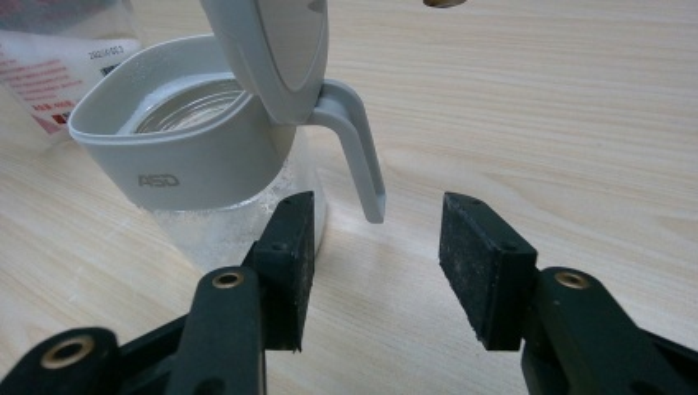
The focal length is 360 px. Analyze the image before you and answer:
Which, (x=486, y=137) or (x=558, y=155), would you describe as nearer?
(x=558, y=155)

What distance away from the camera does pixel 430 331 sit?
0.163 m

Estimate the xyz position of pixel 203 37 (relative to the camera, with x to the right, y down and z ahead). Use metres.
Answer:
(-0.066, -0.074, 0.162)

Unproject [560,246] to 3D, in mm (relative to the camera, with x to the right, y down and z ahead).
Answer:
(108, 24, 181)

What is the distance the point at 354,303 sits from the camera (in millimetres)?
178

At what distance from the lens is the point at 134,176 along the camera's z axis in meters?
0.129

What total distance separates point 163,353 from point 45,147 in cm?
36.5

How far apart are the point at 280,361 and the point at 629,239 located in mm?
181

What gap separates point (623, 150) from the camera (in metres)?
0.215

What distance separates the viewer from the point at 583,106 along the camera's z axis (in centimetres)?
24.7

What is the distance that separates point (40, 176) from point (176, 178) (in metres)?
0.257

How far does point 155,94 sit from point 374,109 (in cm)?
16.2

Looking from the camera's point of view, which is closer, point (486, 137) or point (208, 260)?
point (208, 260)

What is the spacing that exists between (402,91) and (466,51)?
7.9 centimetres

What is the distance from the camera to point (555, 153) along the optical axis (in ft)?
0.728

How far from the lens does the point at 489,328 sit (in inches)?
3.09

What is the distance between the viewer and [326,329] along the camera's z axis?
17.1 cm

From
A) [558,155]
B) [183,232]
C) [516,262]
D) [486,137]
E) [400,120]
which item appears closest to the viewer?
[516,262]

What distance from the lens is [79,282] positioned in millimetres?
214

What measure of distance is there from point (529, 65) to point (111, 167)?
30.0 cm

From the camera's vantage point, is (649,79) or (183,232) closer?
(183,232)

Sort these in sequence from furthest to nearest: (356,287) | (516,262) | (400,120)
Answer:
(400,120), (356,287), (516,262)

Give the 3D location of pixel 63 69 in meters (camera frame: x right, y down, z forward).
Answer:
(-0.220, -0.099, 0.274)
